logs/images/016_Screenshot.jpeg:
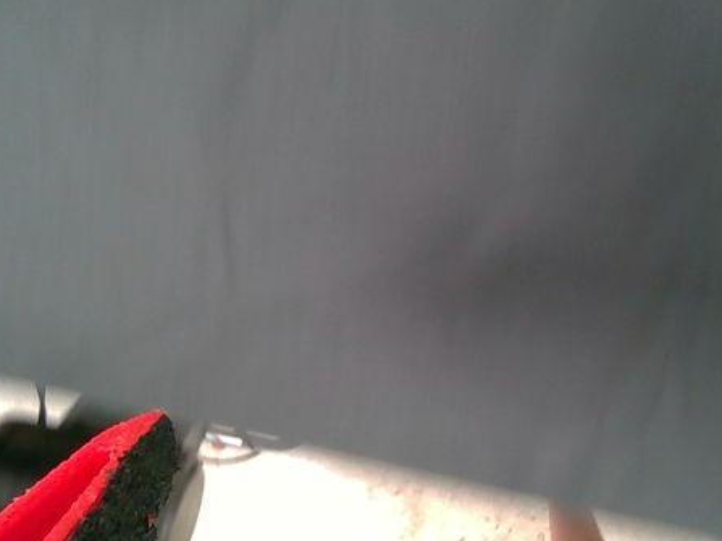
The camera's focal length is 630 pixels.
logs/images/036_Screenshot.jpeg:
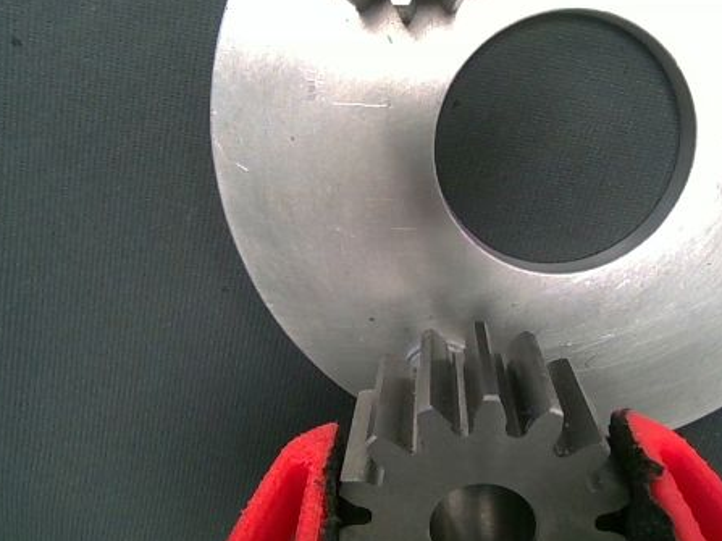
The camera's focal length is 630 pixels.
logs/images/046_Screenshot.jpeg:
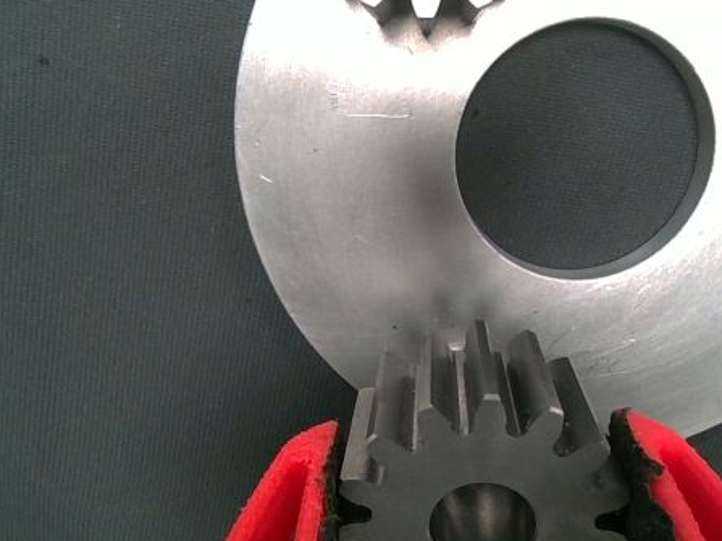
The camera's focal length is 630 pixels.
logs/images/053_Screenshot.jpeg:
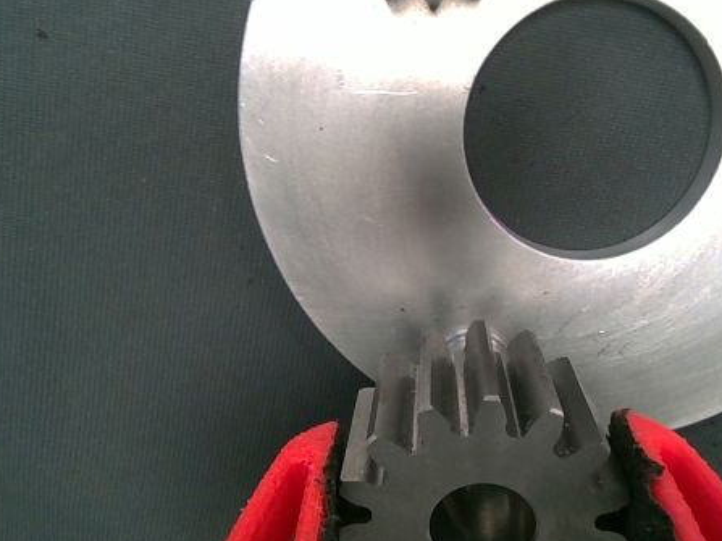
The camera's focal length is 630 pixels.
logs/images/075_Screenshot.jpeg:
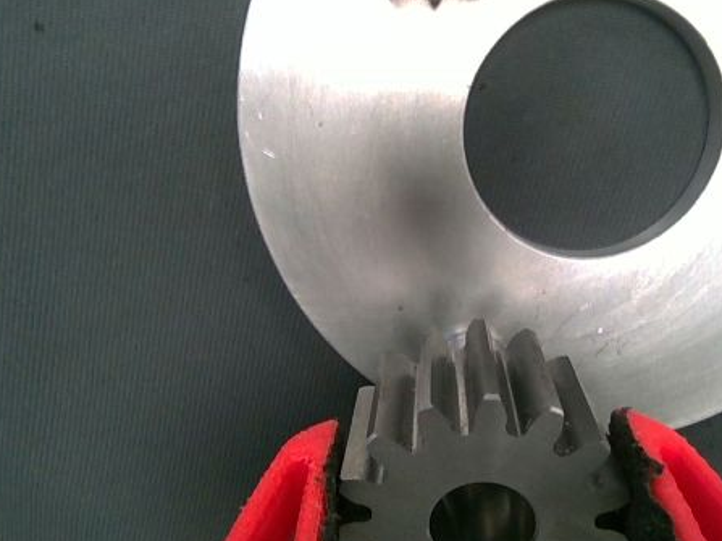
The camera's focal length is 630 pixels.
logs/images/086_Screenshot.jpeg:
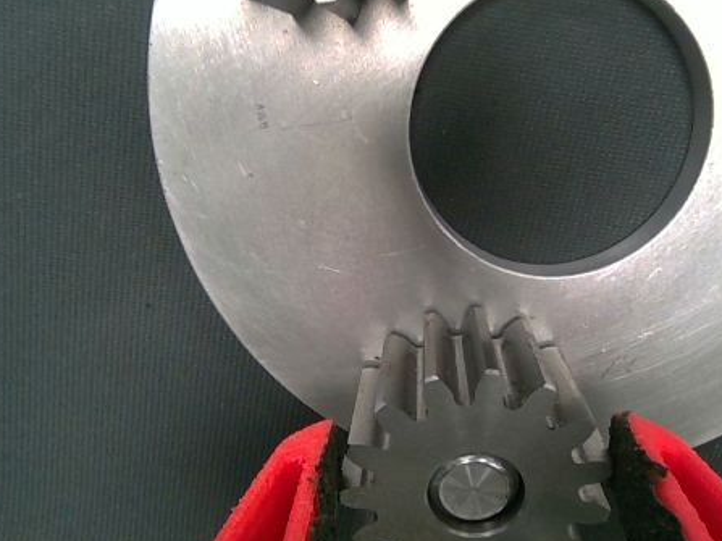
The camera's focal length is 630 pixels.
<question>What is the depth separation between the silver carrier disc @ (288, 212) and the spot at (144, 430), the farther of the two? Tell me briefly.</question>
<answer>About 2.3 centimeters further away.</answer>
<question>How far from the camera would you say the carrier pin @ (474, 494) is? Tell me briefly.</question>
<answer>I'd say 9.1 centimeters.</answer>
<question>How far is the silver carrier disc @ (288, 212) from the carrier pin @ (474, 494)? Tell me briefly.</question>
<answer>Somewhere around 5.6 centimeters.</answer>
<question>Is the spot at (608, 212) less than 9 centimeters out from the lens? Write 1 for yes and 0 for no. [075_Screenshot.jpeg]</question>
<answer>0</answer>
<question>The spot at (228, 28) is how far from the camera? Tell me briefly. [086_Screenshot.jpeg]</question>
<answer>That's 10.2 centimeters.</answer>
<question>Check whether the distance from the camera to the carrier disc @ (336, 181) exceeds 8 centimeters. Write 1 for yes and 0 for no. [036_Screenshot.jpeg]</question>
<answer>1</answer>
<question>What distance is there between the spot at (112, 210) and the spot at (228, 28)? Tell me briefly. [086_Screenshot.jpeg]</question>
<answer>I'd say 4.1 centimeters.</answer>
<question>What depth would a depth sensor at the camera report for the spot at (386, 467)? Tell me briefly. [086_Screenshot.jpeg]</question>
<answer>Roughly 8.9 centimeters from the viewpoint.</answer>
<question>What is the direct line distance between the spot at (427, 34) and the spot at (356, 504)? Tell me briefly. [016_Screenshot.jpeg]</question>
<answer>Looks like 156.0 centimeters.</answer>
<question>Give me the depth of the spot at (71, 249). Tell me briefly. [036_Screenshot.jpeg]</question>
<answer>Somewhere near 14.1 centimeters.</answer>
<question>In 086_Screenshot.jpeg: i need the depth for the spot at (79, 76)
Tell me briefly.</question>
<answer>Somewhere near 11.3 centimeters.</answer>
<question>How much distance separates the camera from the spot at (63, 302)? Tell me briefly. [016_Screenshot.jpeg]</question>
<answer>About 23.3 centimeters.</answer>
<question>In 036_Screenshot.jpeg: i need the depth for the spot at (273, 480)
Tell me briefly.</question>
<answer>Maybe 8.0 centimeters.</answer>
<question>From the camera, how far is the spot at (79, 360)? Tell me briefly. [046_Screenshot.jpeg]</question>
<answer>About 15.0 centimeters.</answer>
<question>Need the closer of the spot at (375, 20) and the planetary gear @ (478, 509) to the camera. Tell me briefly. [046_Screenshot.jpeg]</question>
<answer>The planetary gear @ (478, 509) is closer to the camera.</answer>
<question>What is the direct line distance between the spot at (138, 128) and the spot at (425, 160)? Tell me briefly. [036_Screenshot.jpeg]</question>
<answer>Just about 5.9 centimeters.</answer>
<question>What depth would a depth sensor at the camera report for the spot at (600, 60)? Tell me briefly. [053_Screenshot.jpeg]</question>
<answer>11.9 centimeters, roughly.</answer>
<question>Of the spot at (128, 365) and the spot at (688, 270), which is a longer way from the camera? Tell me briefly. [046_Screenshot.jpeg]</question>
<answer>The more distant is the spot at (128, 365).</answer>
